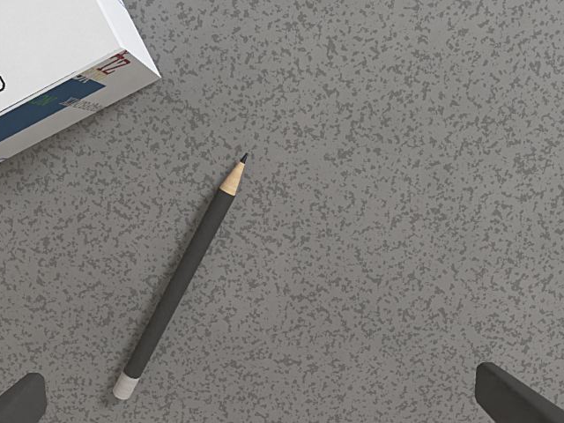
I'd like the distance from the camera to the pen at column 179, row 283.
A. 16.8 cm
B. 67.2 cm
C. 33.6 cm
D. 134.4 cm
=> A. 16.8 cm
I'd like the distance from the camera to the surface at column 230, row 418.
A. 18.9 cm
B. 41.4 cm
C. 8.6 cm
=> A. 18.9 cm
I'd like the distance from the camera to the surface at column 278, row 51.
A. 16.5 cm
B. 24.5 cm
C. 36.4 cm
=> A. 16.5 cm
I'd like the distance from the camera to the surface at column 340, row 70.
A. 39.6 cm
B. 60.7 cm
C. 25.9 cm
D. 16.9 cm
=> D. 16.9 cm
